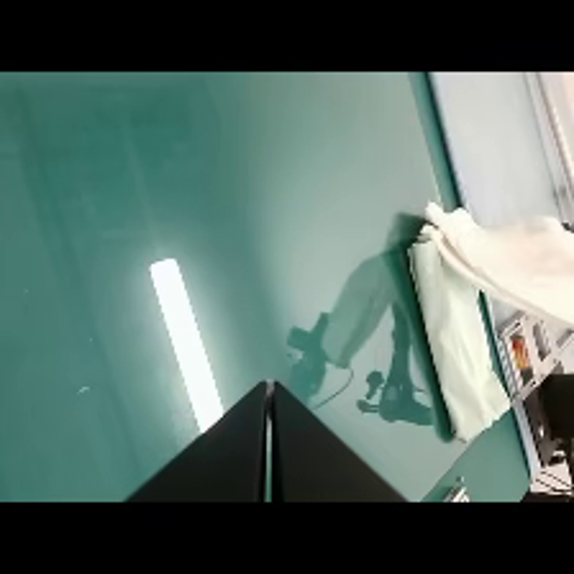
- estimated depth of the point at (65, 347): 524 millimetres
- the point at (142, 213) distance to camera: 608 millimetres
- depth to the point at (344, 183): 881 millimetres
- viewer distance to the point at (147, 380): 579 millimetres
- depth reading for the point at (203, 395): 625 millimetres
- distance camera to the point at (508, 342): 1197 millimetres
